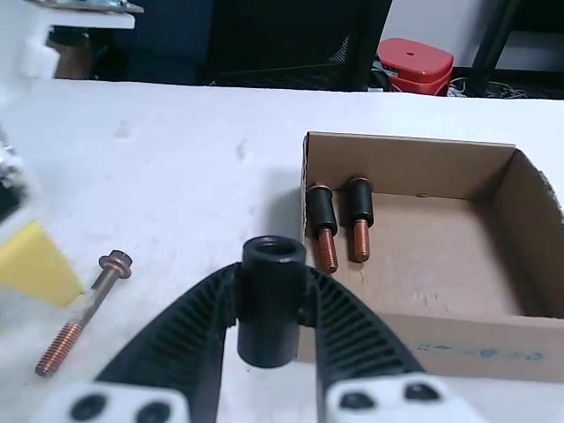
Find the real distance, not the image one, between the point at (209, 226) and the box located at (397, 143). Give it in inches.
5.9 inches

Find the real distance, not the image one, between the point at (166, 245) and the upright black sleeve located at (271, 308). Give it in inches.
6.8 inches

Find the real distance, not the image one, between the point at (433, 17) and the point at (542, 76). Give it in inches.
28.7 inches

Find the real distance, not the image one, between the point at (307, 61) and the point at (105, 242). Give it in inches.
23.4 inches

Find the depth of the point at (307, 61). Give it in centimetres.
75.6 centimetres

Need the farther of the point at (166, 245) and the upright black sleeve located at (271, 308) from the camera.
the point at (166, 245)

